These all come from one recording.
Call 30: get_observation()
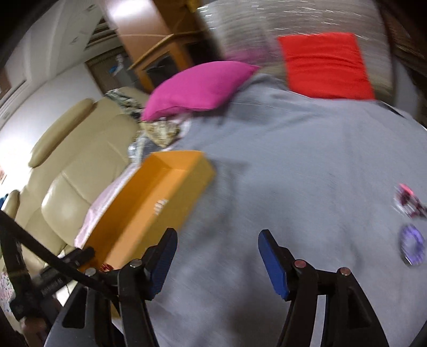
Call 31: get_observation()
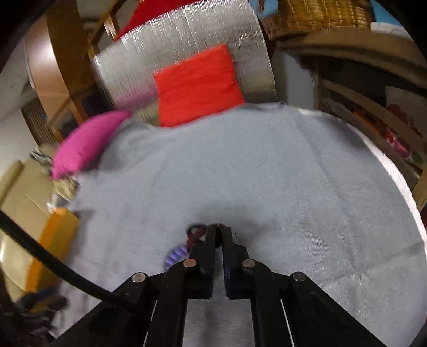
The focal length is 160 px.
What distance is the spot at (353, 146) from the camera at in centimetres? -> 24.6
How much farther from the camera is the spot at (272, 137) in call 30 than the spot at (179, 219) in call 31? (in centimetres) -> 11.3
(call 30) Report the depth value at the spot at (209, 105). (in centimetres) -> 38.8
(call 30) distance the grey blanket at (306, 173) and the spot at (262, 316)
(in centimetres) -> 22.9
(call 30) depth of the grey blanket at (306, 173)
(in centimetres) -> 25.1
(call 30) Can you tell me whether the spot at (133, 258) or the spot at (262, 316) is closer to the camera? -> spot at (262, 316)
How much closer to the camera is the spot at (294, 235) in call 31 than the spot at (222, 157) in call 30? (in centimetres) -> 20.1
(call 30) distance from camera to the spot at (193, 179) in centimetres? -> 29.8
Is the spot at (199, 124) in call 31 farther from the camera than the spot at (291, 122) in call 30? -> yes
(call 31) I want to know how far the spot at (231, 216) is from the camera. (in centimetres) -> 22.7
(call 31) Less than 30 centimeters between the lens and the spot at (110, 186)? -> no
